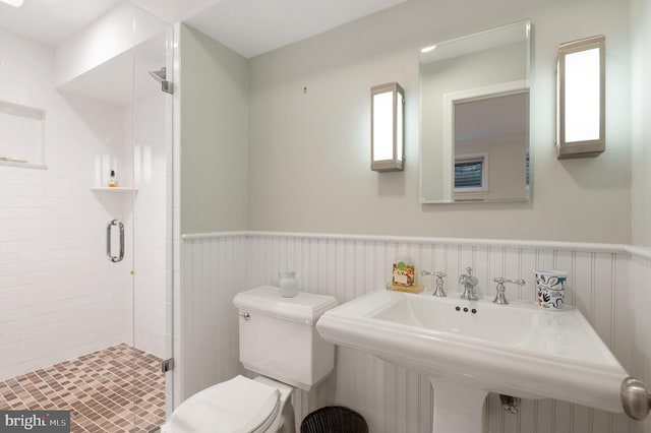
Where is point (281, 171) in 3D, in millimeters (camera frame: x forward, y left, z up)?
(1964, 275, 281)

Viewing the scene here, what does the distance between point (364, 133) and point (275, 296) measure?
0.99 metres

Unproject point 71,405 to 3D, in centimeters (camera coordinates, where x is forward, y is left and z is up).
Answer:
(199, 159, -119)

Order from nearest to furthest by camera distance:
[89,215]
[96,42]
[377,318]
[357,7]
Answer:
[377,318]
[357,7]
[96,42]
[89,215]

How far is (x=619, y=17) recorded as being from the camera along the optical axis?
3.74 ft

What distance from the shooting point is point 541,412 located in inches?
48.6

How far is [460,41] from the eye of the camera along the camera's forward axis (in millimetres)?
1402

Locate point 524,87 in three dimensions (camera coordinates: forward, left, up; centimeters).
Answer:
(128, -81, 52)

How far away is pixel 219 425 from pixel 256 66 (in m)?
1.97

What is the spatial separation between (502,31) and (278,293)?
1639 mm

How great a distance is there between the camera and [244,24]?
5.68 ft

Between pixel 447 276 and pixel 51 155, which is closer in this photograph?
pixel 447 276

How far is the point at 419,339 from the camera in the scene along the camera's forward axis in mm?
886

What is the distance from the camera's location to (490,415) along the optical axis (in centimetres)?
132

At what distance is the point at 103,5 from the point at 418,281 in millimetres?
2541

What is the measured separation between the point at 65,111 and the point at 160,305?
1.96 metres

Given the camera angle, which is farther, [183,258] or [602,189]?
[183,258]

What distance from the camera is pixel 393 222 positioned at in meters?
1.57

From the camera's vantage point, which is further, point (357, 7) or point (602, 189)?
point (357, 7)

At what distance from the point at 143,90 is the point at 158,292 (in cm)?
111

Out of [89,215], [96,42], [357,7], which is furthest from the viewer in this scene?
[89,215]

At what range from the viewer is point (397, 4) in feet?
5.12

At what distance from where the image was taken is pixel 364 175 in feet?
5.43
